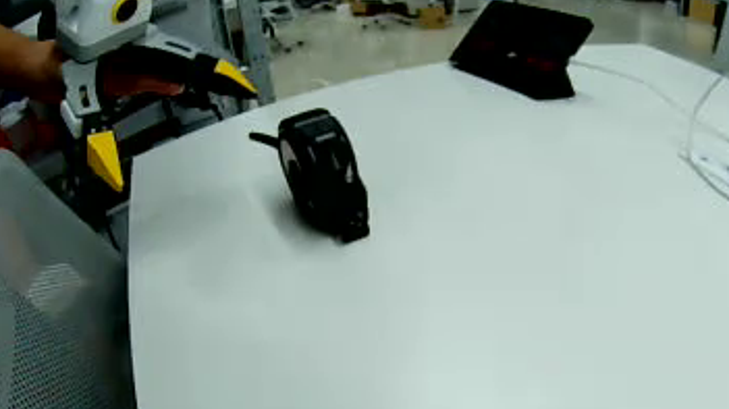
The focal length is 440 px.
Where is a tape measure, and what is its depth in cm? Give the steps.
Pixel: (322, 173)
Edge pixels: (289, 119), (364, 237)
Apparent span = sqrt((364 - 289)^2 + (237 - 119)^2) = 140 px
True span ≈ 10.9 cm
Depth = focal length * true span / apparent span = 440 * 10.9 / 140 = 34.3 cm
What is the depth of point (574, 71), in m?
0.643
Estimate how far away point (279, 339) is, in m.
0.266
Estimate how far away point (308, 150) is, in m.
0.310
